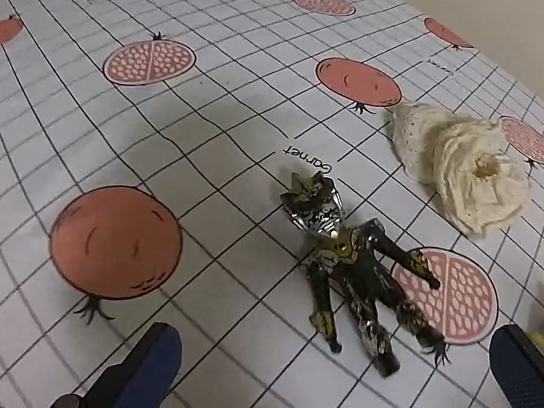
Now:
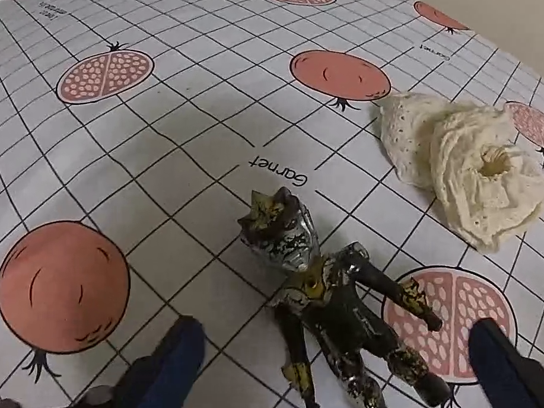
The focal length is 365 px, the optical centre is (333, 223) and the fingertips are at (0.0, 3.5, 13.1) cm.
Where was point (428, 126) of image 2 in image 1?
[433, 132]
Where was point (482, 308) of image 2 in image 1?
[469, 285]
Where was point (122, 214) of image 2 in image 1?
[174, 184]
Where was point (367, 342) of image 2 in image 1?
[382, 295]
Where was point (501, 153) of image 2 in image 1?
[492, 160]
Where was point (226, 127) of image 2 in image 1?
[263, 119]
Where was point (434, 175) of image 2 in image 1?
[436, 173]
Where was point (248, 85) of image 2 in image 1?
[280, 84]
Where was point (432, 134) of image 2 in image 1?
[436, 139]
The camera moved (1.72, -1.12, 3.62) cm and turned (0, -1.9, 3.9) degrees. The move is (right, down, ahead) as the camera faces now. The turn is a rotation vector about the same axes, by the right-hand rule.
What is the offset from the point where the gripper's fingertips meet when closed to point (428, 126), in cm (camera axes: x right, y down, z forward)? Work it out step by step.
Match in image 1: (433, 132)
Lens distortion: too large to triangulate
Depth ≈ 18.6 cm
Right of the camera ≈ 5.1 cm
Down from the camera ≈ -5.2 cm
From the fingertips = (right, down, depth) - fingertips = (5.1, -5.2, 18.6) - (0.0, 3.5, 13.1) = (5.1, -8.7, 5.5) cm
If I closed now, would that point be between the fingertips? no
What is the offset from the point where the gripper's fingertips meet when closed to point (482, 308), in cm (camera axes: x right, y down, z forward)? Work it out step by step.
Match in image 1: (469, 285)
Lens distortion: too large to triangulate
Depth ≈ 16.6 cm
Right of the camera ≈ 7.3 cm
Down from the camera ≈ 4.2 cm
From the fingertips = (right, down, depth) - fingertips = (7.3, 4.2, 16.6) - (0.0, 3.5, 13.1) = (7.3, 0.7, 3.5) cm
If I closed now, would that point be between the fingertips? no
